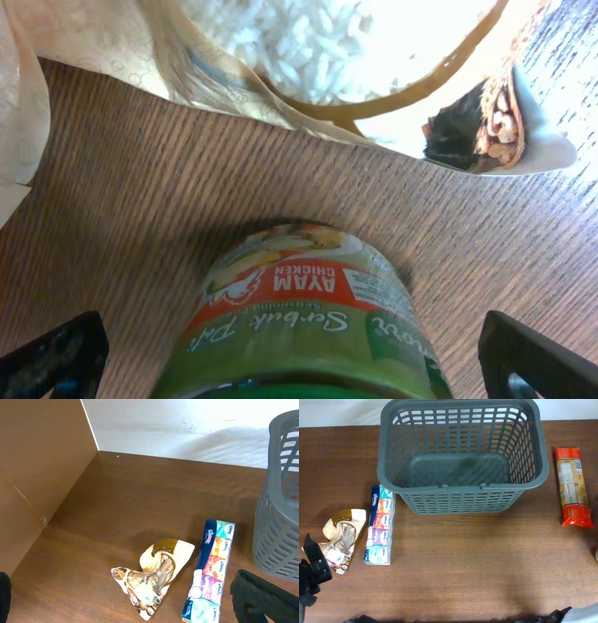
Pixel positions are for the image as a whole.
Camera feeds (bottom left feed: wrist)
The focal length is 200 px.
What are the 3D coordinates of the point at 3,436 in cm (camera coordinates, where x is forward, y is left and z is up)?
(48.7, 37.7, 19.5)

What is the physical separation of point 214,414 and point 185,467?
20.5 cm

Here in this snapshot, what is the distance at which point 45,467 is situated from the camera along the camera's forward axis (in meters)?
0.638

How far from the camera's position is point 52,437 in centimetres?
64.1

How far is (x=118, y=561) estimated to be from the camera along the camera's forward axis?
580 mm

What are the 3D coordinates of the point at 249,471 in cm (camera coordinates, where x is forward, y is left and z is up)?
(73.0, -34.3, 13.7)

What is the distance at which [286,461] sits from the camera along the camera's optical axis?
531 mm

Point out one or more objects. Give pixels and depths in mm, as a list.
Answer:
- tissue pack [212, 573]: 479 mm
- white wall [180, 424]: 696 mm
- beige snack packet [156, 570]: 517 mm

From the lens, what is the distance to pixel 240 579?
3.70 inches

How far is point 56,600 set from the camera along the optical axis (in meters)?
0.529

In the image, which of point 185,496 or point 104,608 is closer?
point 104,608

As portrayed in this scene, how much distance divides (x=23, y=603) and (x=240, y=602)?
24.67 inches

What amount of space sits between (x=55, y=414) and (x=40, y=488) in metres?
0.249

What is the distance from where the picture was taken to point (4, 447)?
1.622 ft

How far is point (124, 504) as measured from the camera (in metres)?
0.703

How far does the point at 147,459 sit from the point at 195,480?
222 millimetres

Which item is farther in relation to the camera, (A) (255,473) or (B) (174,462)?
(B) (174,462)

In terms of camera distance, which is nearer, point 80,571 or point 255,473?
point 80,571
